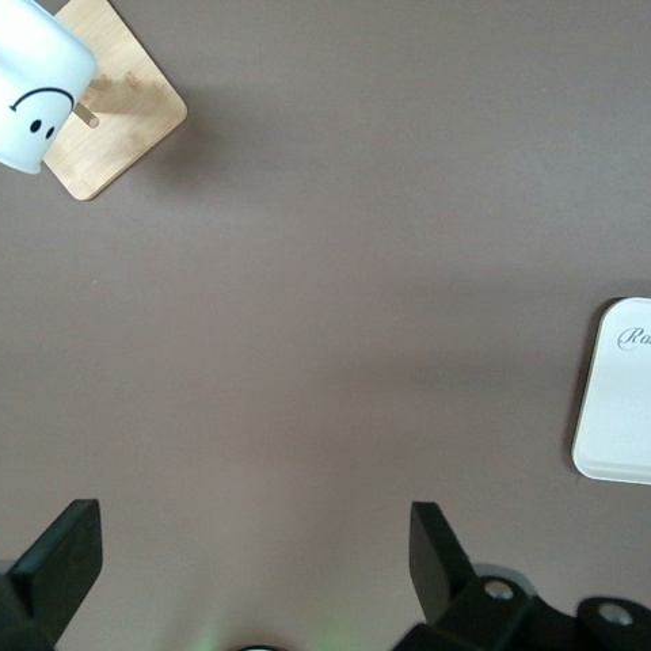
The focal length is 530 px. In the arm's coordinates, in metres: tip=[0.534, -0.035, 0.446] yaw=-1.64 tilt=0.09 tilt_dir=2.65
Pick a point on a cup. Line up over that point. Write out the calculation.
Cup: at (6, 105)
Where the gripper would land: (294, 319)
Error right in the picture: about -0.158 m
Error up in the picture: about 0.171 m
Picture right, in the arm's axes = (cos(yaw), sin(yaw)) = (cos(-1.64), sin(-1.64)) = (-0.069, -0.998)
Picture up, in the arm's axes = (-sin(yaw), cos(yaw)) = (0.998, -0.069)
Move = error right * picture right + error up * picture up = -0.158 * (-0.069, -0.998) + 0.171 * (0.998, -0.069) = (0.182, 0.146) m
Target = tip + move = (0.534, -0.035) + (0.182, 0.146) = (0.716, 0.111) m
Length of the move = sqrt(0.182^2 + 0.146^2) = 0.233 m
Already lined up (within 0.02 m)? 0.233 >= 0.02, so no
